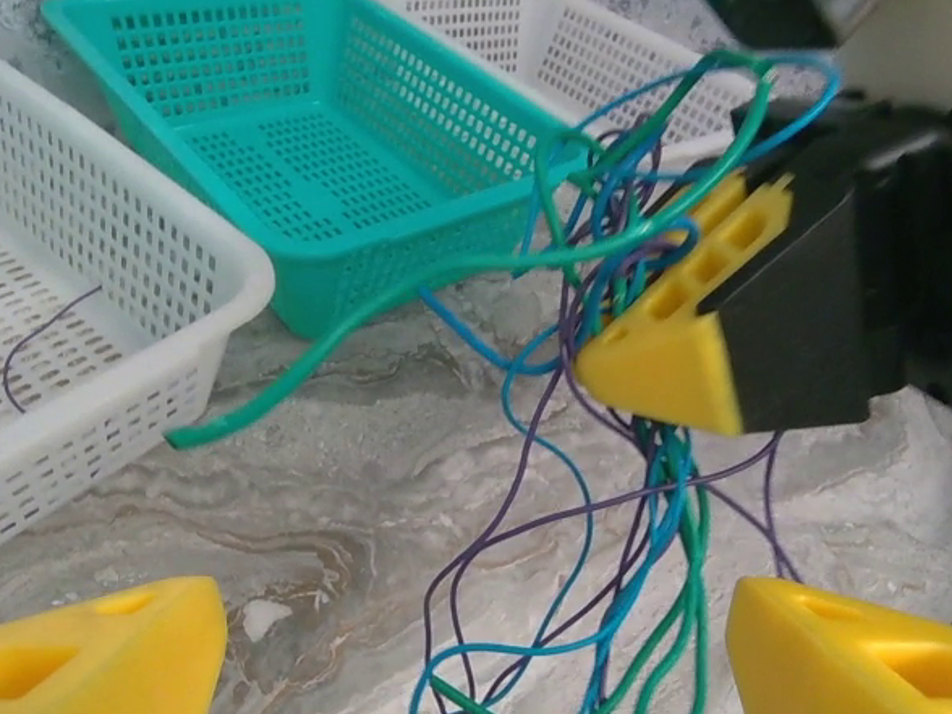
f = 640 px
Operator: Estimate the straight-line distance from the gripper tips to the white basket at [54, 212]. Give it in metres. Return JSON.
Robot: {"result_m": 0.411}
